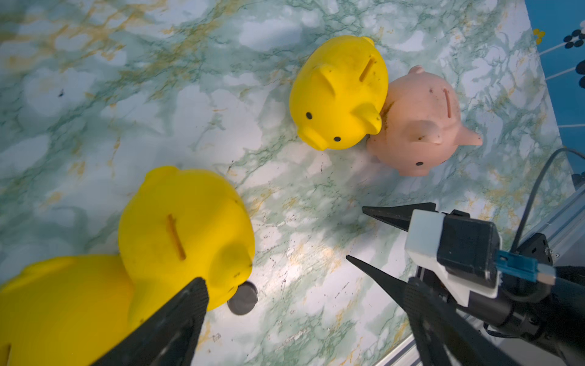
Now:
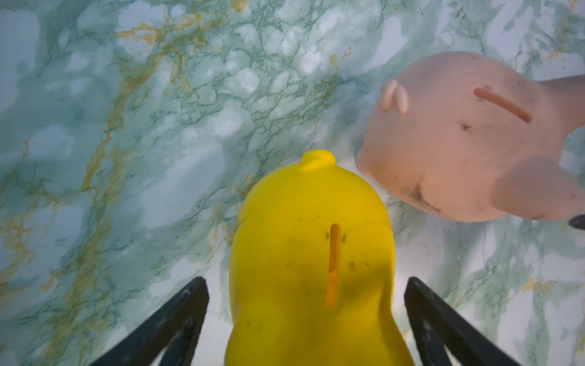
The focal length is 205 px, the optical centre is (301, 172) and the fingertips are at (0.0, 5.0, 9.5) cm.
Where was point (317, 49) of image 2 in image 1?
[375, 18]
